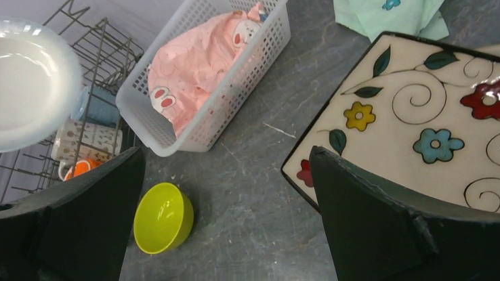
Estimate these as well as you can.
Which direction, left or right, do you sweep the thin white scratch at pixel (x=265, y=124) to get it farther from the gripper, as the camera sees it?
right
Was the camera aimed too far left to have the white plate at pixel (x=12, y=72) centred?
no
